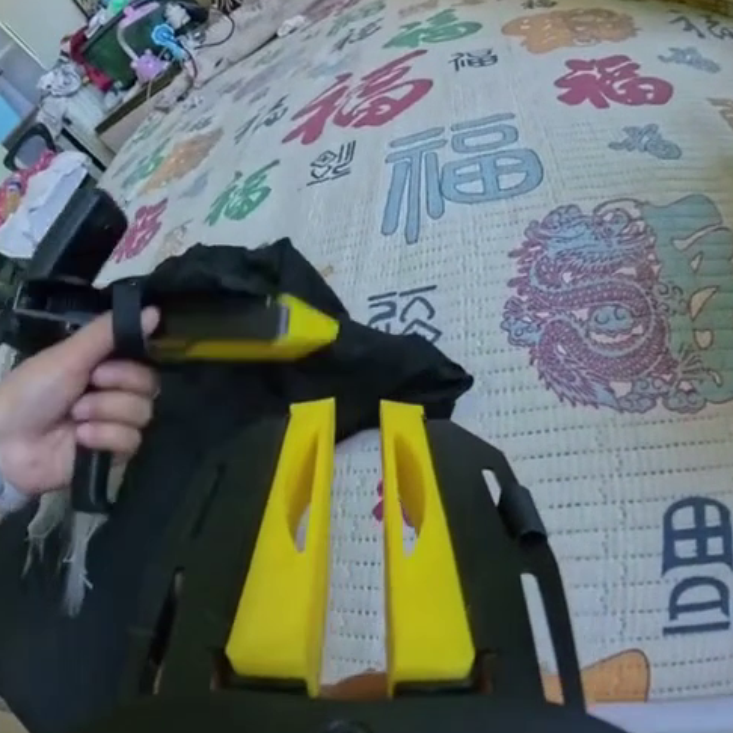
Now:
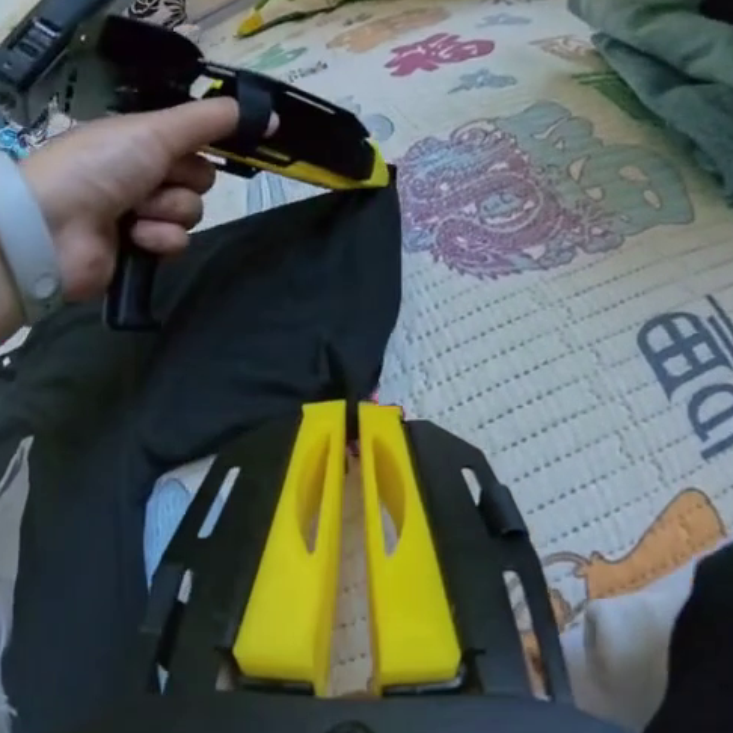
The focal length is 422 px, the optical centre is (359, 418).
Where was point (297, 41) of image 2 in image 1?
[473, 11]
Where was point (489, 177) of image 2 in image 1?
[613, 280]
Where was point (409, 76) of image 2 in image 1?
[576, 107]
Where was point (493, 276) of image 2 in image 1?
[573, 402]
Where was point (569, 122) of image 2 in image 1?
[715, 233]
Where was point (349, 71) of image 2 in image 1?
[517, 75]
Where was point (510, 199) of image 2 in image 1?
[622, 316]
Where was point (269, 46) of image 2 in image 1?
[442, 7]
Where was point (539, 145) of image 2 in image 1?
[675, 256]
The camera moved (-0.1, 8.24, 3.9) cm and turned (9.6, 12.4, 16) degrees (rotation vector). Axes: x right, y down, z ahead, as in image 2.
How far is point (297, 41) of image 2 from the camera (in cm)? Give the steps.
Same point in image 1: (473, 11)
Lens distortion: too large to triangulate
Depth by eye ≈ 60.5 cm
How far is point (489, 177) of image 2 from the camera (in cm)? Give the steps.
Same point in image 1: (613, 280)
Lens distortion: too large to triangulate
Depth by eye ≈ 26.0 cm
